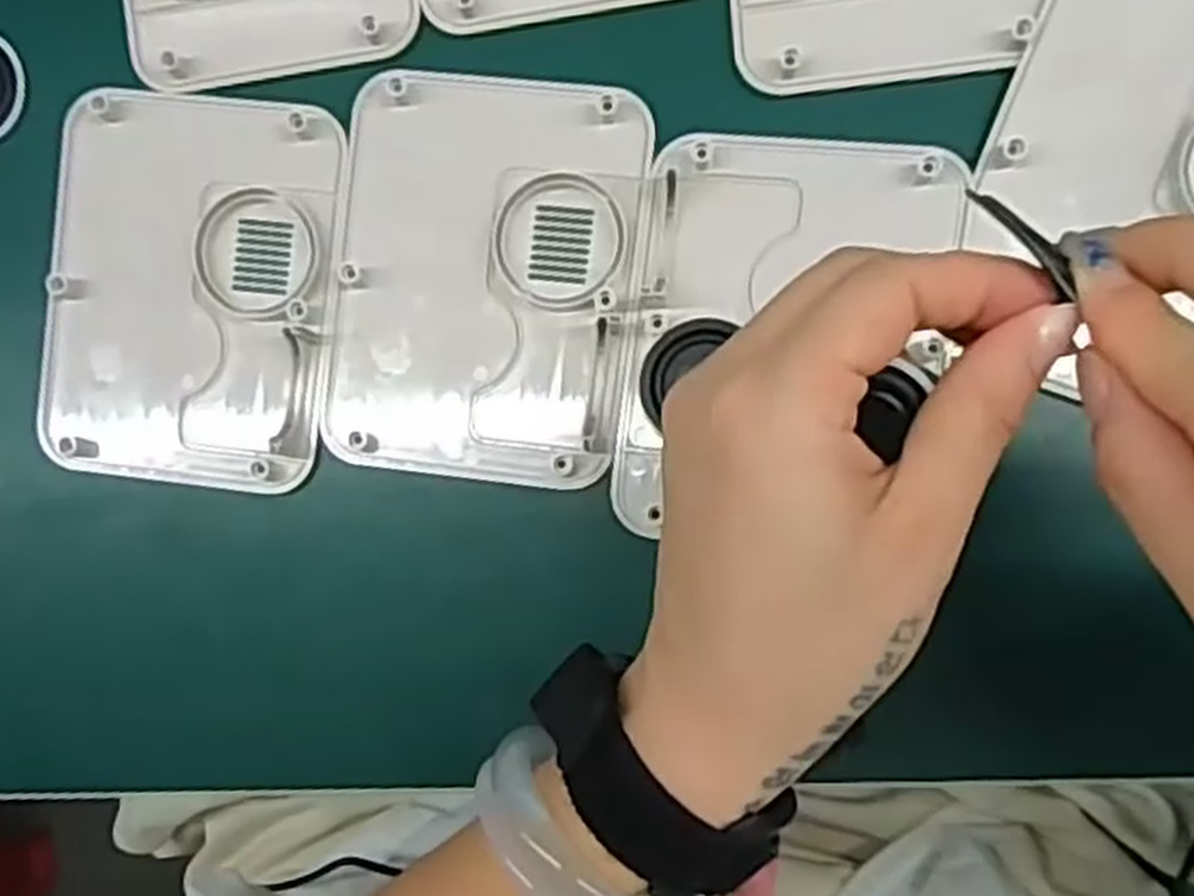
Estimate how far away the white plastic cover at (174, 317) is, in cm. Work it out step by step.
Opposite edges: (207, 98), (168, 484)
Real size ≈ 12.9 cm
Size in the image = √((207 - 168)² + (484 - 98)²) = 388 px
Focal length ≈ 1060 px
Distance from the camera = focal length · real size / size in the image = 1060 · 12.9 / 388 = 35.2 cm
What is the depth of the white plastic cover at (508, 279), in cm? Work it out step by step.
Opposite edges: (505, 78), (457, 478)
Real size ≈ 12.9 cm
Size in the image = √((505 - 457)² + (478 - 78)²) = 403 px
Distance from the camera = focal length · real size / size in the image = 1060 · 12.9 / 403 = 33.9 cm
